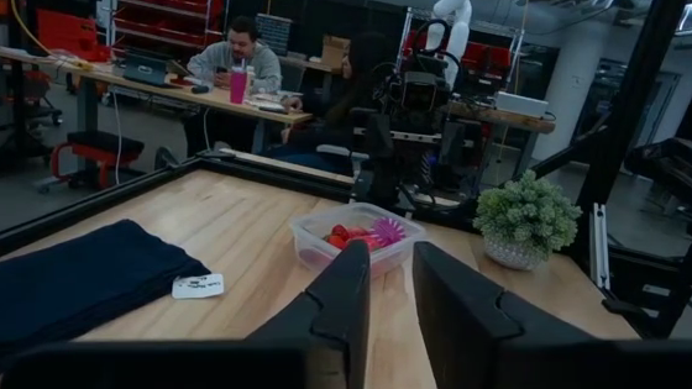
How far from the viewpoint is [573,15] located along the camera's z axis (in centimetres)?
480.1

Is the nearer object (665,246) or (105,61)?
(105,61)

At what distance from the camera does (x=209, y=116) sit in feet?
8.03

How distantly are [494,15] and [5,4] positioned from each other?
4847 mm

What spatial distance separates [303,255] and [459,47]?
216.9 centimetres

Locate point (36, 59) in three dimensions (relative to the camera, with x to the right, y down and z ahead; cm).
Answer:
(-173.0, -75.4, 225.0)

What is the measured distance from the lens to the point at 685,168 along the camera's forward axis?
702 millimetres

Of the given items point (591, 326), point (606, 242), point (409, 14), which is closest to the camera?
point (591, 326)

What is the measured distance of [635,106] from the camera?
64.6cm

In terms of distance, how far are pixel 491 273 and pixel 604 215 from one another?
27.3cm

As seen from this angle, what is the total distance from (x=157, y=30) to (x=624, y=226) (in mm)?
5880

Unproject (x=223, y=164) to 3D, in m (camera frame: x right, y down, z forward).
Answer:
(-0.246, -0.060, 0.807)

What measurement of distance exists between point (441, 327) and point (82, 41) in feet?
10.44

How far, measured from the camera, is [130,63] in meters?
2.15

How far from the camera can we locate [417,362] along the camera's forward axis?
0.38m

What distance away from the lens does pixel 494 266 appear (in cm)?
63.1

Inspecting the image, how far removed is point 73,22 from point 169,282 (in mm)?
2890

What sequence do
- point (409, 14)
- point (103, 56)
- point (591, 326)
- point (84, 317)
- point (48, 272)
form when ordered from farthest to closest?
1. point (409, 14)
2. point (103, 56)
3. point (591, 326)
4. point (48, 272)
5. point (84, 317)

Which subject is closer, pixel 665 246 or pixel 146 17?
pixel 665 246

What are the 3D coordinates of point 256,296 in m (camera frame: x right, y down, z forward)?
(-0.097, 0.111, 0.434)

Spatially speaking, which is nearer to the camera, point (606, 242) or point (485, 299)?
point (485, 299)

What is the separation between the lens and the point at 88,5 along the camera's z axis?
9.037ft

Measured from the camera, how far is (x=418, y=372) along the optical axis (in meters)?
0.37
